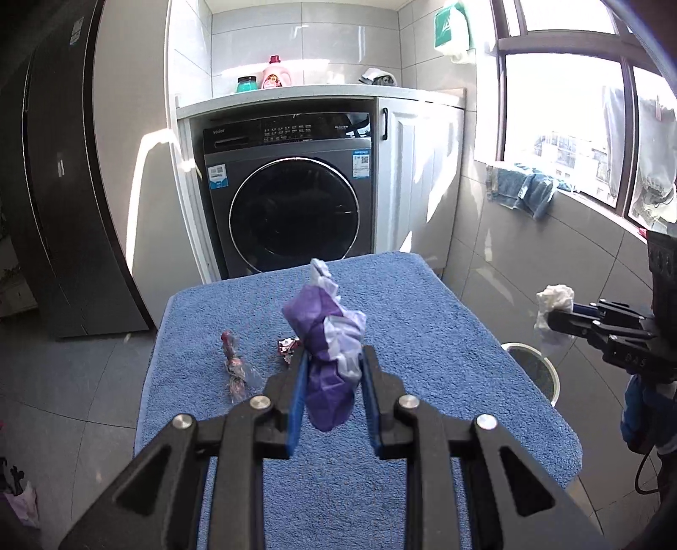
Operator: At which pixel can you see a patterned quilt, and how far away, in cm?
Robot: There isn't a patterned quilt in this view.
Operator: Which object, point (317,282) or the purple wad, has more distance to the camera?
Robot: Point (317,282).
Operator: What is the distance between the camera and point (377,271)?
Robot: About 56.6 centimeters.
Operator: The twisted wrapper @ (234,366) is how far from the camera?
Robot: About 33.7 centimeters.
Operator: At which pixel can you see a white tissue, and how far away, in cm?
Robot: (554,303), 16.2 centimeters
Operator: Does point (392,119) or point (324,446) sit farther from the camera?
Robot: Point (392,119).
